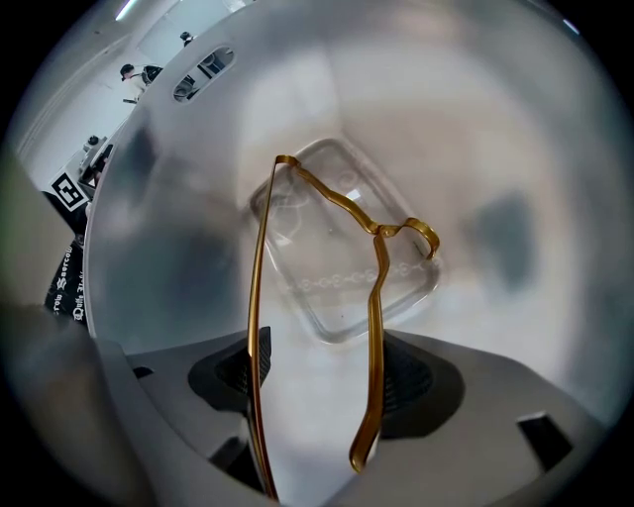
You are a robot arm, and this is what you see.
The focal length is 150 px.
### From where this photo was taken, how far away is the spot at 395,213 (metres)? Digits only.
0.179

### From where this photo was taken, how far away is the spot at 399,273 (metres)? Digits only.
0.179

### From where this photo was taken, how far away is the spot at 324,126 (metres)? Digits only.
0.202

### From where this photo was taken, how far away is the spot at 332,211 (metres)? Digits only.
0.205

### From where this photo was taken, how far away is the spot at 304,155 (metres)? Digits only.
0.213

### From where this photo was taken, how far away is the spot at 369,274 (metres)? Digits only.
0.190

